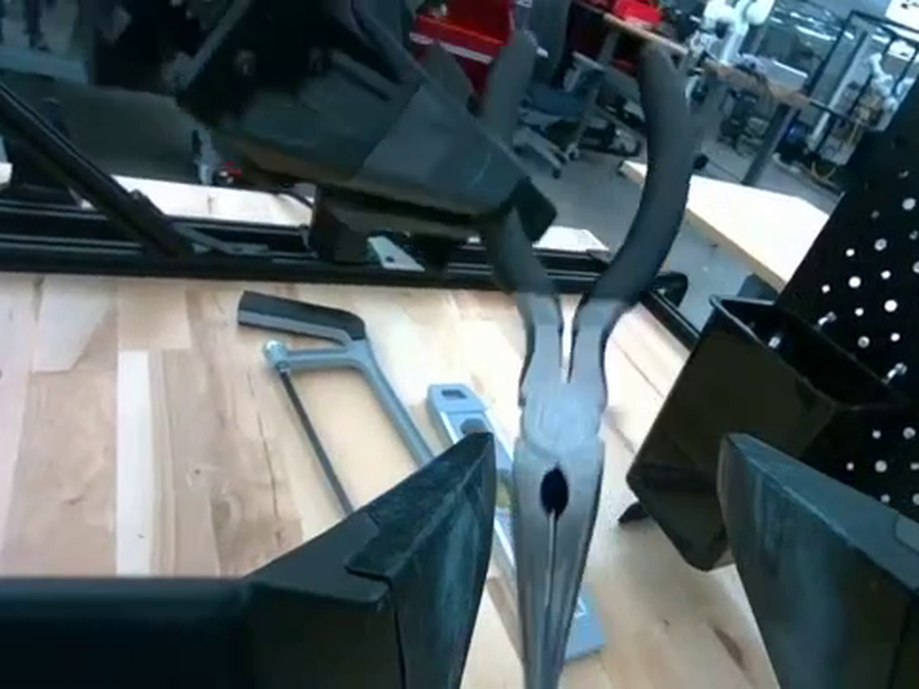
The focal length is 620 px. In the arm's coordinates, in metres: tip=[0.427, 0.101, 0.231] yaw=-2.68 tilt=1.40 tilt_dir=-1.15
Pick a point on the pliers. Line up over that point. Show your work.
Pliers: pixel (561, 389)
Going straight down, the gripper lands at: (583, 524)
Error right in the image ≈ -0.008 m
Error up in the image ≈ 0.020 m
Image right, in the arm's axes = (cos(yaw), sin(yaw)) = (cos(-2.68), sin(-2.68)) = (-0.895, -0.445)
Image up, in the arm's axes = (-sin(yaw), cos(yaw)) = (0.445, -0.895)
Move = error right * image right + error up * image up = -0.008 * (-0.895, -0.445) + 0.020 * (0.445, -0.895) = (0.016, -0.014) m
New position = tip + move = (0.427, 0.101) + (0.016, -0.014) = (0.443, 0.087) m
Distance to move = sqrt(0.016^2 + (-0.014)^2) = 0.021 m
Lined up before the move (within 0.02 m)? 0.021 >= 0.02, so no
